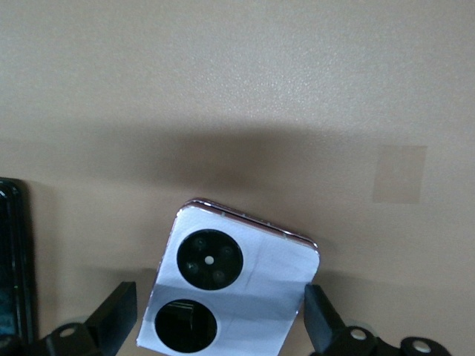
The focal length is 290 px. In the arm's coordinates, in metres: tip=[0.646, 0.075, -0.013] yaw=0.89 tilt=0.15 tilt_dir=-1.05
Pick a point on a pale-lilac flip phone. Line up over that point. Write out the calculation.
Pale-lilac flip phone: at (238, 285)
Where the gripper would land: (221, 289)
Gap right in the picture ≈ 0.011 m
Gap up in the picture ≈ 0.015 m
Picture right, in the arm's axes = (cos(yaw), sin(yaw)) = (cos(0.89), sin(0.89)) = (0.629, 0.777)
Picture up, in the arm's axes = (-sin(yaw), cos(yaw)) = (-0.777, 0.629)
Move = gap right * picture right + gap up * picture up = 0.011 * (0.629, 0.777) + 0.015 * (-0.777, 0.629) = (-0.005, 0.018) m
New position = tip + move = (0.646, 0.075) + (-0.005, 0.018) = (0.641, 0.093) m
Distance to move = sqrt((-0.005)^2 + 0.018^2) = 0.019 m
Lined up before moving (within 0.02 m)? 0.019 < 0.02, so yes
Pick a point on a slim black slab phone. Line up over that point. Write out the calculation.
Slim black slab phone: at (12, 259)
Where the gripper would land: (221, 289)
Gap right in the picture ≈ -0.110 m
Gap up in the picture ≈ 0.024 m
Picture right, in the arm's axes = (cos(yaw), sin(yaw)) = (cos(0.89), sin(0.89)) = (0.629, 0.777)
Picture up, in the arm's axes = (-sin(yaw), cos(yaw)) = (-0.777, 0.629)
Move = gap right * picture right + gap up * picture up = -0.110 * (0.629, 0.777) + 0.024 * (-0.777, 0.629) = (-0.088, -0.070) m
New position = tip + move = (0.646, 0.075) + (-0.088, -0.070) = (0.558, 0.005) m
Distance to move = sqrt((-0.088)^2 + (-0.070)^2) = 0.112 m
Lined up before moving (within 0.02 m)? 0.112 >= 0.02, so no
